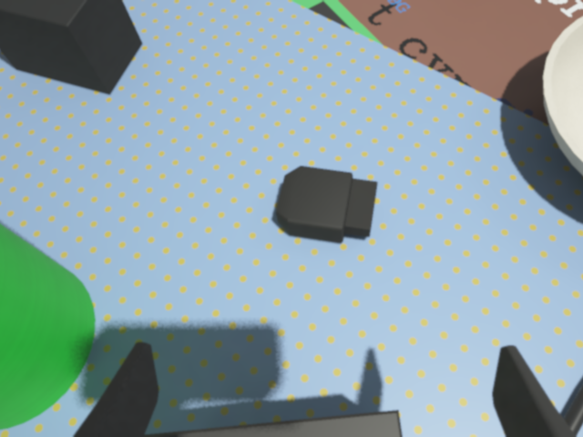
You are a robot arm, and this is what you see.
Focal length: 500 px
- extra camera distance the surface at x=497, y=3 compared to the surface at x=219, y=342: 67 mm
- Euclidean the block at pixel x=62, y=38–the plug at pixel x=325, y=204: 134 mm
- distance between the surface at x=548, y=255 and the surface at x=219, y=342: 135 mm
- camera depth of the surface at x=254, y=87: 243 mm
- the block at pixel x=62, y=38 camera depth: 218 mm
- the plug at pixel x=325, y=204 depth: 196 mm
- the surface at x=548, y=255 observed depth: 195 mm
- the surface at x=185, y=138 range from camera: 233 mm
